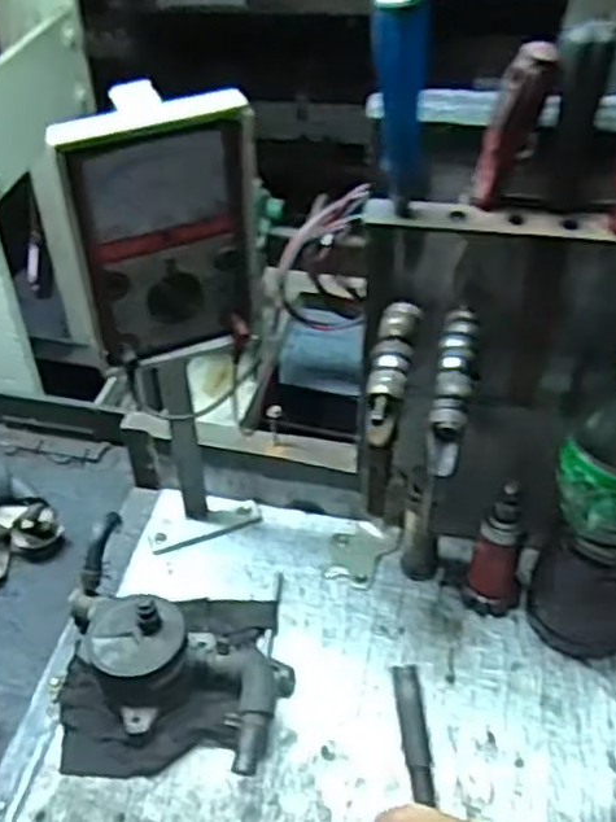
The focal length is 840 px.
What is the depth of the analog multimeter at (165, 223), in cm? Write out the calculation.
Opposite edges: (147, 79), (147, 358)
Physical size ≈ 18.3 cm
Apparent size = 358 - 79 = 279 px
Distance = focal length × physical size / apparent size = 840 × 18.3 / 279 = 55.1 cm
